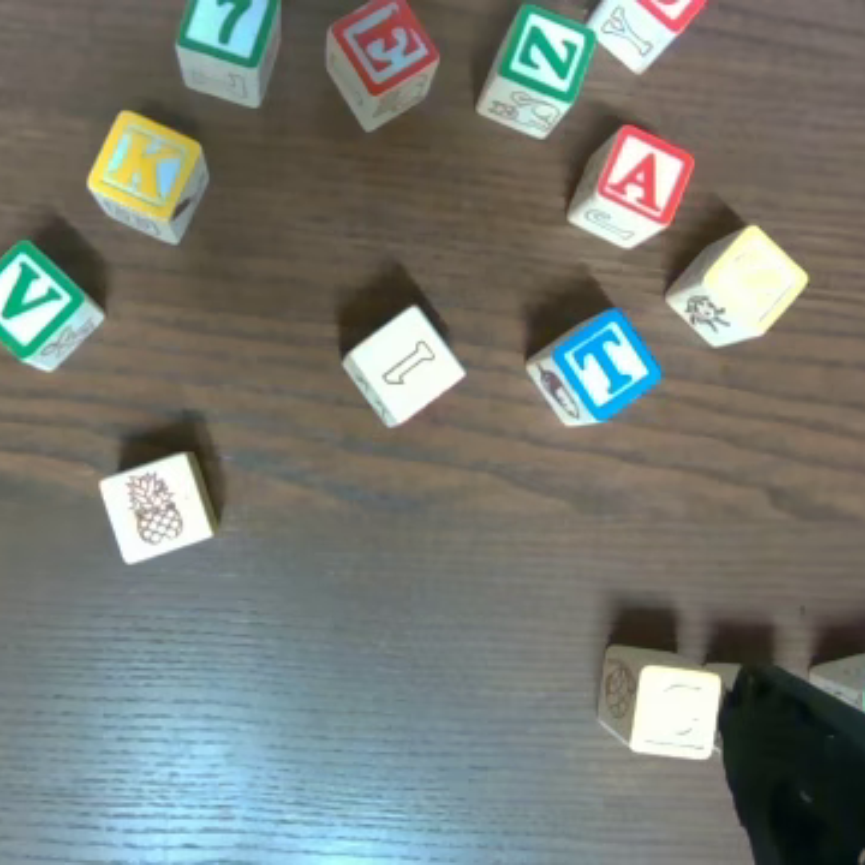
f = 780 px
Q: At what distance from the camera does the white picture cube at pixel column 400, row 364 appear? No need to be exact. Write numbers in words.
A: Two hundred sixty-seven millimetres
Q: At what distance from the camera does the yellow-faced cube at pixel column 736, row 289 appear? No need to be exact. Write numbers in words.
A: Two hundred seventy-eight millimetres
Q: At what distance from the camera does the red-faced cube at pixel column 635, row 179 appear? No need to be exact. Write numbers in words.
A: Two hundred seventy-seven millimetres
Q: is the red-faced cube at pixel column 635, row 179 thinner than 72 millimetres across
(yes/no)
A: Yes
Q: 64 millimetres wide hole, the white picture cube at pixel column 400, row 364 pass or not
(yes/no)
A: Yes
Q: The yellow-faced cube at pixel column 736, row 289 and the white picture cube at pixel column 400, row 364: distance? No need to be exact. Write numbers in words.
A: One hundred twenty-five millimetres
